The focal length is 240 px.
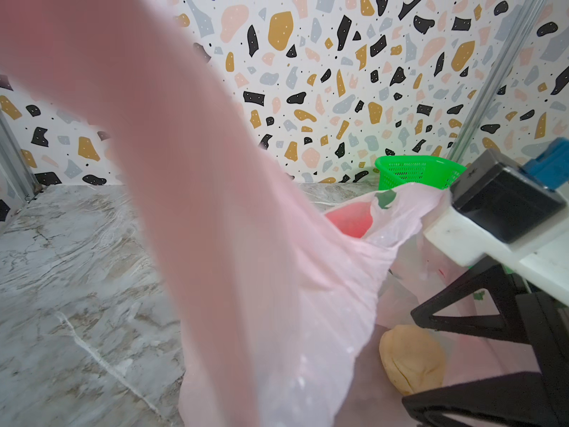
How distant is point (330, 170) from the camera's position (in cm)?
75.3

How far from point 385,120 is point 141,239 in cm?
69.1

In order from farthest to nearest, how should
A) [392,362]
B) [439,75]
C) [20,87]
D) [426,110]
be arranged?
[426,110] > [439,75] > [20,87] > [392,362]

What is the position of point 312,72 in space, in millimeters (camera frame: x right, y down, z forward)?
(66, -316, 594)

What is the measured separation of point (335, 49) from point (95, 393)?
0.718m

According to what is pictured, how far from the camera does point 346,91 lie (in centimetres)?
63.9

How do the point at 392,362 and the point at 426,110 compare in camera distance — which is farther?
the point at 426,110

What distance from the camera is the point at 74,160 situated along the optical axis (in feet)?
1.800

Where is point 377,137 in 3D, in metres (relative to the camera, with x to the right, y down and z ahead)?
(0.275, -0.209, 0.735)

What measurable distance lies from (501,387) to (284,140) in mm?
620

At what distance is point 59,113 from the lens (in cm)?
49.7

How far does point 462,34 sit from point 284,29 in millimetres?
458

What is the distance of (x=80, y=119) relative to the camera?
0.514m

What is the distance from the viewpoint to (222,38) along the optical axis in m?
0.513

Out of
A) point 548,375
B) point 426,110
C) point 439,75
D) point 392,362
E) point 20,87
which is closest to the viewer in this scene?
point 548,375

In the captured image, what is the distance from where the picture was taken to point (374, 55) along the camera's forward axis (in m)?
0.610

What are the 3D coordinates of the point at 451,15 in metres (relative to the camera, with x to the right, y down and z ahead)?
(0.397, -0.440, 0.608)

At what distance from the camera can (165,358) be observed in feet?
0.937

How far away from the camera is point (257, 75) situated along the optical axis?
0.566 m

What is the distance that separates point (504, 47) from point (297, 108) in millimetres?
577

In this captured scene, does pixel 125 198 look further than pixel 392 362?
Yes

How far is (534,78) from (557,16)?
0.117 metres

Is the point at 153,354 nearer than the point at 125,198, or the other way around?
the point at 153,354
